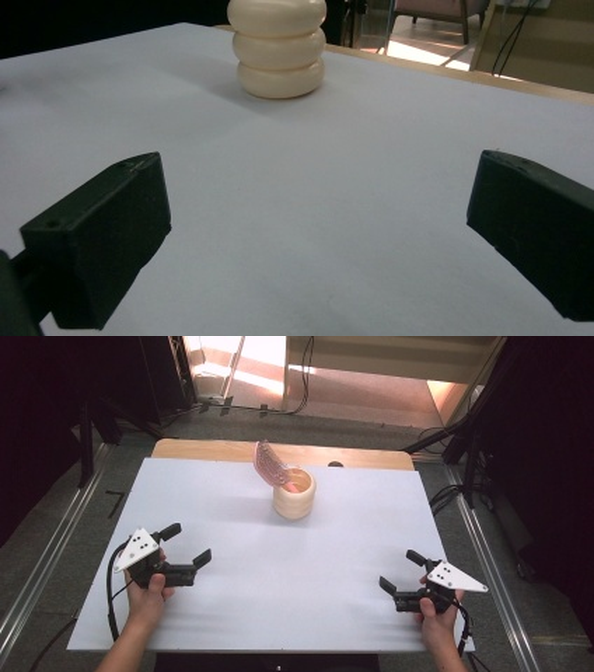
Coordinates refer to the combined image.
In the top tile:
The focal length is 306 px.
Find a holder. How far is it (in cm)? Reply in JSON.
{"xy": [280, 47], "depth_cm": 30.4}
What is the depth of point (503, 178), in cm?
7.4
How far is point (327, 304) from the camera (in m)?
0.148
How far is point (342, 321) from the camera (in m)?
0.141
